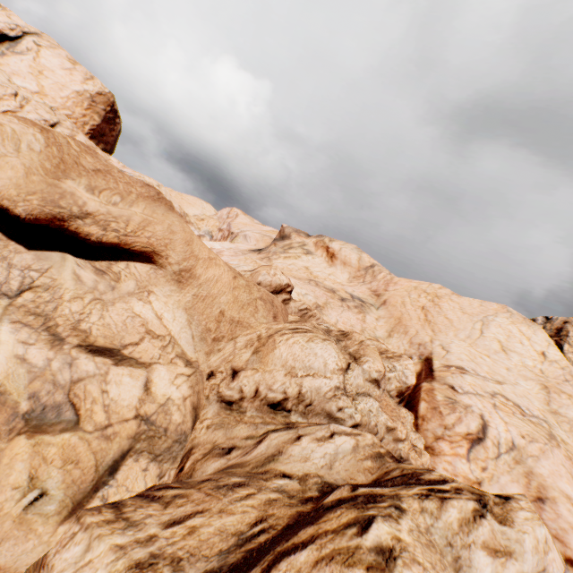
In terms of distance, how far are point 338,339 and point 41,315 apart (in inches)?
426

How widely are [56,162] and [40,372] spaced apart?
706 centimetres

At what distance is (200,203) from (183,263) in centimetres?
5482

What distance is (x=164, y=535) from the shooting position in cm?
434

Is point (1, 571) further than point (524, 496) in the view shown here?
Yes

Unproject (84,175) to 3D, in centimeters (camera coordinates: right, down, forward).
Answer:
(-718, -397, 1020)

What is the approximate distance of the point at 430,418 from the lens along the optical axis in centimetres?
1379

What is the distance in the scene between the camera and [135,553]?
4.00 metres

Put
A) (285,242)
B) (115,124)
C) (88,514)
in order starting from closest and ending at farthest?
(88,514)
(285,242)
(115,124)

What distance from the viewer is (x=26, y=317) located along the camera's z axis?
791 centimetres

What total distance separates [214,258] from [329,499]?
9.71m

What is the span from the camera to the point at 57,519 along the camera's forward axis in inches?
254

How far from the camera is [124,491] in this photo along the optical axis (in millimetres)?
7059

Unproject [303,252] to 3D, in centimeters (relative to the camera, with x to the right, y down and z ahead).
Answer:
(197, -400, 3416)

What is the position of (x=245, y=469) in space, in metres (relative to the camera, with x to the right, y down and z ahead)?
(-0.93, 4.19, 6.55)

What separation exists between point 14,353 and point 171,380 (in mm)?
4041

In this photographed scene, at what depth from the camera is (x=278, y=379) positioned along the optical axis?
978 centimetres

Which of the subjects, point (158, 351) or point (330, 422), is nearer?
point (330, 422)

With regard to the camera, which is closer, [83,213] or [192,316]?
[83,213]

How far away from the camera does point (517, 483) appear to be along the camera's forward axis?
11453 mm

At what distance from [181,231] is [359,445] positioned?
31.6 ft

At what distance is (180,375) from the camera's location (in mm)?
9719

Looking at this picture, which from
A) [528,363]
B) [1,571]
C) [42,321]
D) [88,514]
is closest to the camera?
[88,514]
